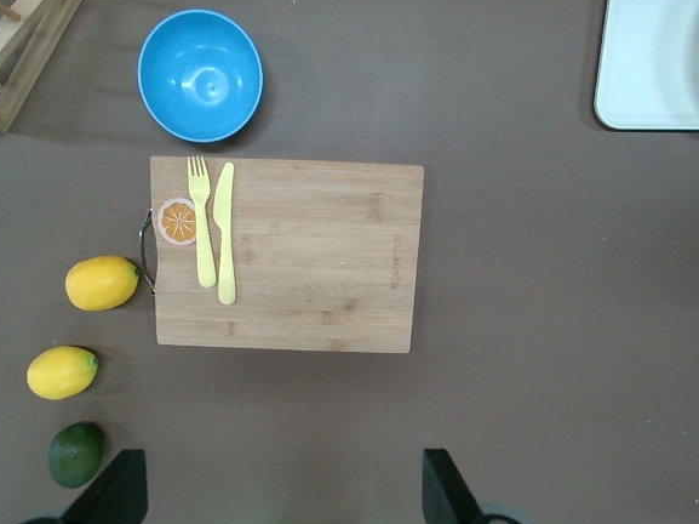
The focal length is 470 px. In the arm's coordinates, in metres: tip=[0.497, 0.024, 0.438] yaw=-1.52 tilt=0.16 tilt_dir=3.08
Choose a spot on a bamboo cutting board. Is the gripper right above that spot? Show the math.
Bamboo cutting board: pixel (326, 231)
Going straight down, the gripper lands at: (312, 247)
Gap right in the picture ≈ 0.017 m
Gap up in the picture ≈ 0.019 m
Picture right, in the arm's axes = (cos(yaw), sin(yaw)) = (cos(-1.52), sin(-1.52)) = (0.051, -0.999)
Picture up, in the arm's axes = (-sin(yaw), cos(yaw)) = (0.999, 0.051)
Move = gap right * picture right + gap up * picture up = 0.017 * (0.051, -0.999) + 0.019 * (0.999, 0.051) = (0.020, -0.016) m
New position = tip + move = (0.497, 0.024) + (0.020, -0.016) = (0.517, 0.008) m
Length of the move = sqrt(0.020^2 + (-0.016)^2) = 0.026 m
Lined up (within 0.02 m)? 0.026 >= 0.02, so no
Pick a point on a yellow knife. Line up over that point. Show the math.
Yellow knife: pixel (223, 197)
Going straight down, the gripper lands at: (312, 247)
Gap right in the picture ≈ -0.106 m
Gap up in the picture ≈ 0.063 m
Picture right, in the arm's axes = (cos(yaw), sin(yaw)) = (cos(-1.52), sin(-1.52)) = (0.051, -0.999)
Picture up, in the arm's axes = (-sin(yaw), cos(yaw)) = (0.999, 0.051)
Move = gap right * picture right + gap up * picture up = -0.106 * (0.051, -0.999) + 0.063 * (0.999, 0.051) = (0.058, 0.109) m
New position = tip + move = (0.497, 0.024) + (0.058, 0.109) = (0.555, 0.133) m
Length of the move = sqrt(0.058^2 + 0.109^2) = 0.123 m
Lined up before moving (within 0.02 m)? 0.123 >= 0.02, so no
